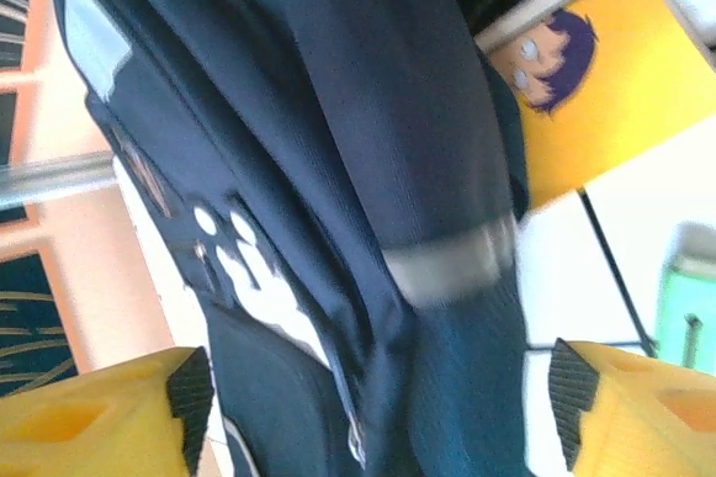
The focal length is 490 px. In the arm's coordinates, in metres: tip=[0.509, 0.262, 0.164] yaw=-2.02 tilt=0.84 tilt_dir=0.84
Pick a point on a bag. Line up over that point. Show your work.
Bag: pixel (344, 197)
Spot straight below the gripper: (650, 209)
Gap right in the image ≈ -0.047 m
Gap up in the image ≈ 0.019 m
Image right, in the arm's axes = (cos(yaw), sin(yaw)) = (cos(-2.02), sin(-2.02)) = (-0.434, -0.901)
Image up, in the arm's axes = (-sin(yaw), cos(yaw)) = (0.901, -0.434)
Move = gap right * image right + gap up * image up = -0.047 * (-0.434, -0.901) + 0.019 * (0.901, -0.434) = (0.038, 0.034) m
Goal = tip + move = (0.509, 0.262) + (0.038, 0.034) = (0.547, 0.296) m
Length of the move = sqrt(0.038^2 + 0.034^2) = 0.051 m
Lined up before moving (within 0.02 m)? 0.051 >= 0.02, so no
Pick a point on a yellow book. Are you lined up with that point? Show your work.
Yellow book: pixel (608, 86)
Spot straight below the gripper: (650, 209)
Gap right in the image ≈ -0.014 m
Gap up in the image ≈ 0.047 m
Image right, in the arm's axes = (cos(yaw), sin(yaw)) = (cos(-2.02), sin(-2.02)) = (-0.434, -0.901)
Image up, in the arm's axes = (-sin(yaw), cos(yaw)) = (0.901, -0.434)
Move = gap right * image right + gap up * image up = -0.014 * (-0.434, -0.901) + 0.047 * (0.901, -0.434) = (0.048, -0.008) m
Goal = tip + move = (0.509, 0.262) + (0.048, -0.008) = (0.557, 0.254) m
Length of the move = sqrt(0.048^2 + (-0.008)^2) = 0.049 m
Lined up (within 0.02 m)? 0.049 >= 0.02, so no
